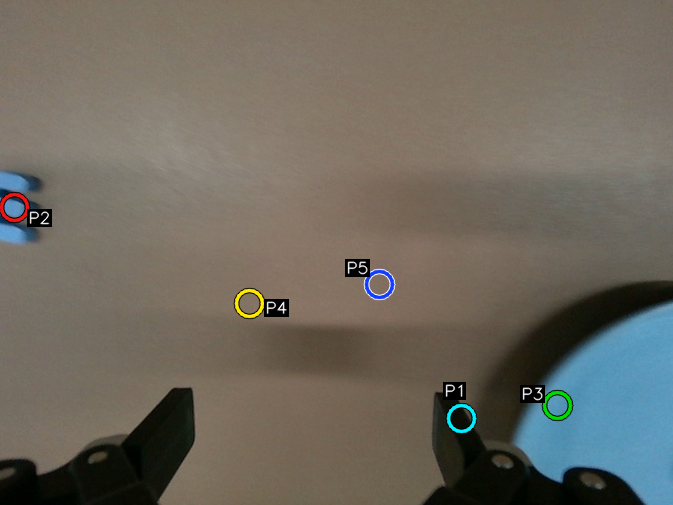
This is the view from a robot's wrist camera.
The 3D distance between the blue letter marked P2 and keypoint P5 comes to 20 cm.
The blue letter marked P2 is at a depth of 21 cm.
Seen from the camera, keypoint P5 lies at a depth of 22 cm.
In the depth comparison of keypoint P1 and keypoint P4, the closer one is keypoint P1.
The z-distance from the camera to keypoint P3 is 21 cm.
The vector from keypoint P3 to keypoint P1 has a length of 12 cm.
